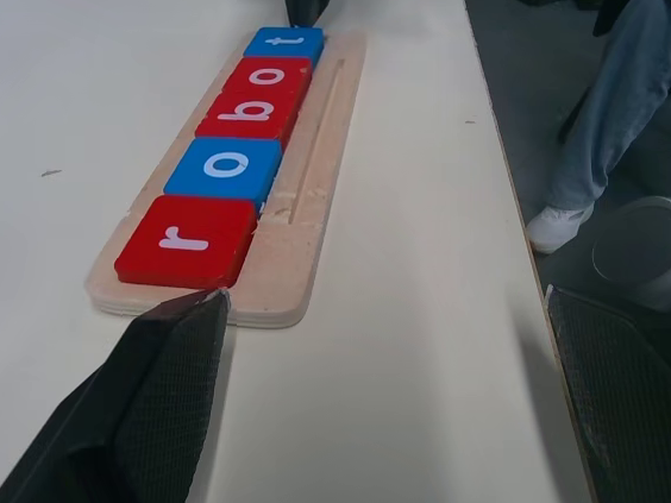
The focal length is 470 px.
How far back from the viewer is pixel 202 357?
9.4cm

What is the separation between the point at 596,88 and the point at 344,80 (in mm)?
930

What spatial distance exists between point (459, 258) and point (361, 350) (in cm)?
4.1

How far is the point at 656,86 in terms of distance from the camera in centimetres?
85.6

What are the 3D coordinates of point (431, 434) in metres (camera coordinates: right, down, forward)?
(0.020, 0.039, 0.099)

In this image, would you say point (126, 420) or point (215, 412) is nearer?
point (126, 420)

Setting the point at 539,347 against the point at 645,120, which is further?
the point at 645,120

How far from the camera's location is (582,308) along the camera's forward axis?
3.51 inches

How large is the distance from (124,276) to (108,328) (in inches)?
0.56

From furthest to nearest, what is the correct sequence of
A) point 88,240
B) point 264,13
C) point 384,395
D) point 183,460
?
1. point 264,13
2. point 88,240
3. point 384,395
4. point 183,460

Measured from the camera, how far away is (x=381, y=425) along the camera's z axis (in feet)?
0.330

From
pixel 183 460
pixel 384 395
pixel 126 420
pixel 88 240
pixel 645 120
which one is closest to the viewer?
pixel 126 420

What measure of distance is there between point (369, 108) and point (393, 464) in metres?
0.139

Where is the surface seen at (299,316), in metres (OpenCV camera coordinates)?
(-0.009, 0.016, 0.117)

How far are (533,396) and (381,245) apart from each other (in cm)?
5.8

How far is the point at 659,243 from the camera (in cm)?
29.0

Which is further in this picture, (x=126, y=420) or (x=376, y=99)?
(x=376, y=99)

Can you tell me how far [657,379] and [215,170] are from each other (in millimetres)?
121

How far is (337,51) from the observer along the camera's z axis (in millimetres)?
213

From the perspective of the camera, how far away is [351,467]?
94 mm

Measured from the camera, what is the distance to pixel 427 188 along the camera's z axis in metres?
0.155

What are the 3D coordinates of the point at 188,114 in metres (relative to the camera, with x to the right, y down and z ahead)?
(-0.058, -0.054, 0.187)

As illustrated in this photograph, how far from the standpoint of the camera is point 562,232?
3.341 feet
